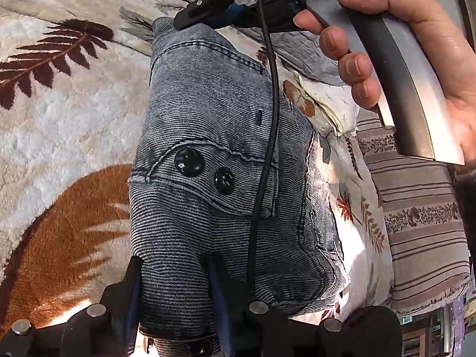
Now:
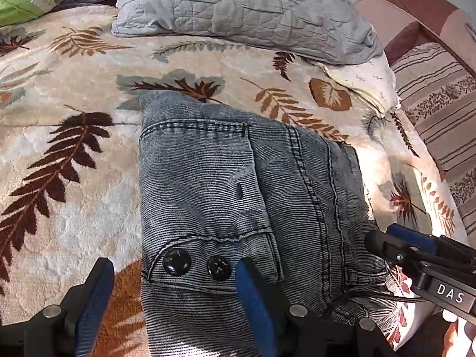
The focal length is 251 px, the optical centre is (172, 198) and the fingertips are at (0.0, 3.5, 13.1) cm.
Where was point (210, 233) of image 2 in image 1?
[224, 143]
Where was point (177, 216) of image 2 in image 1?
[196, 117]
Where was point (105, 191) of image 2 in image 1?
[95, 91]
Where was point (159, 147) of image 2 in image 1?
[183, 57]
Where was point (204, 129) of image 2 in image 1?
[227, 55]
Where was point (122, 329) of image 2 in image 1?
[91, 235]
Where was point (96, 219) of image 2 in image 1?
[81, 113]
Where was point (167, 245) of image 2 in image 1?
[181, 142]
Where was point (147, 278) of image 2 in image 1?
[147, 174]
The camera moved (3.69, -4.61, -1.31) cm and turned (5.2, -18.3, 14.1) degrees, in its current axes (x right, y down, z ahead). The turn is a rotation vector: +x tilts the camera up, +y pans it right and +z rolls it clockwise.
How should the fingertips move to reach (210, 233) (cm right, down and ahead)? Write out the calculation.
In image 1: (224, 143)
Lens distortion: small
With the camera's turn undone = (224, 143) rotated by (-5.2, 18.3, -14.1) degrees = (299, 139)
Parallax in y = 139 - 233 = -94 px
Pixels from centre = 139 - 198 = -59 px
Depth = (focal length × move down - pixels from centre × move ahead) / parallax = (251 × (-4.61) - (-59) × (-1.31)) / (-94) = (-1157.11 - 77.29) / (-94) = -1234.4 / (-94) = 13.1 cm
Right of the camera = (x - centre x) × depth / focal length = (210 - 172) × 13.1 / 251 = 2.0 cm
Down from the camera = (y - centre y) × depth / focal length = (233 - 198) × 13.1 / 251 = 1.8 cm
From the fingertips = (right, down, depth) - fingertips = (2.0, 1.8, 13.1) - (0.0, 3.5, 13.1) = (2.0, -1.7, 0.0) cm
If I closed now, would that point be between the fingertips? maybe
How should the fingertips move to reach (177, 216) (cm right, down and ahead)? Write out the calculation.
In image 1: (196, 117)
Lens distortion: small
With the camera's turn undone = (196, 117) rotated by (-5.2, 18.3, -14.1) degrees = (260, 123)
Parallax in y = 123 - 216 = -93 px
Pixels from centre = 123 - 198 = -75 px
Depth = (focal length × move down - pixels from centre × move ahead) / parallax = (251 × (-4.61) - (-75) × (-1.31)) / (-93) = (-1157.11 - 98.25) / (-93) = -1255.36 / (-93) = 13.5 cm
Right of the camera = (x - centre x) × depth / focal length = (177 - 172) × 13.5 / 251 = 0.3 cm
Down from the camera = (y - centre y) × depth / focal length = (216 - 198) × 13.5 / 251 = 1.0 cm
From the fingertips = (right, down, depth) - fingertips = (0.3, 1.0, 13.5) - (0.0, 3.5, 13.1) = (0.3, -2.5, 0.4) cm
If I closed now, would that point be between the fingertips? no
